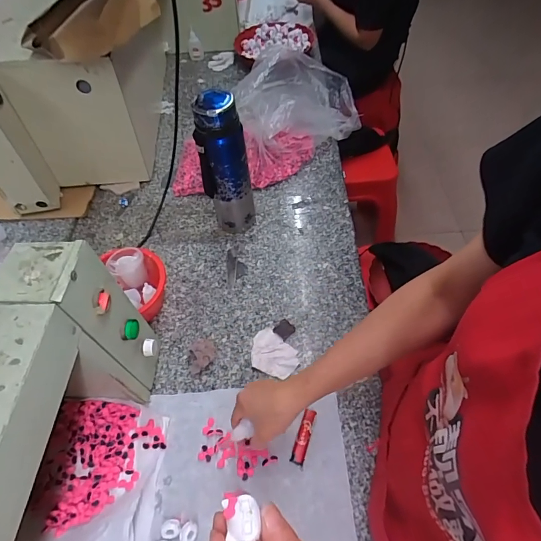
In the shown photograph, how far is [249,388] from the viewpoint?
0.477m

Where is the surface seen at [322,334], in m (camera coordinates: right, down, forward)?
(0.089, 0.109, 0.643)

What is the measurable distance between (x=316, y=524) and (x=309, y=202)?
1.909 feet

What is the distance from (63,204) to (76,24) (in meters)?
0.379

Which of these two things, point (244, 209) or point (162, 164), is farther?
point (162, 164)

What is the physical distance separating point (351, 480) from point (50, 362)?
0.409 m

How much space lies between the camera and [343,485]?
51.4cm

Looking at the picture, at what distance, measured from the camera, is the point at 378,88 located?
4.770 ft

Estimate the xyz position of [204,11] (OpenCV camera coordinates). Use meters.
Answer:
(-0.199, -0.783, 1.140)

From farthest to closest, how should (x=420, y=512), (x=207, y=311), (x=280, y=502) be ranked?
(x=207, y=311), (x=280, y=502), (x=420, y=512)

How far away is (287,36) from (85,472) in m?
1.225

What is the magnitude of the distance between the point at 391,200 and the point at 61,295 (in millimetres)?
1161

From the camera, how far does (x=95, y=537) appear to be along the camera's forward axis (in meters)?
0.457

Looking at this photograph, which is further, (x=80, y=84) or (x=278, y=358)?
(x=80, y=84)

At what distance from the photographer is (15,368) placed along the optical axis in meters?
0.331

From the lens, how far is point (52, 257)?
1.335 feet

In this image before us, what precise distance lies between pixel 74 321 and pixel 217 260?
0.371 meters

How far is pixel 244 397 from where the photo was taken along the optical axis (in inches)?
18.82

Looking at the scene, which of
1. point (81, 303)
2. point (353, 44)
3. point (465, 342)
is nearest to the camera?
point (465, 342)

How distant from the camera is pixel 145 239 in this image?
79.8 centimetres

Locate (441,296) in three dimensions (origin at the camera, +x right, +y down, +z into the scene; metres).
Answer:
(0.188, 0.029, 0.413)

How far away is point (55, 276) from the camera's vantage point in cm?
38.9

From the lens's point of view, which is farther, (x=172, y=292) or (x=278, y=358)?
(x=172, y=292)
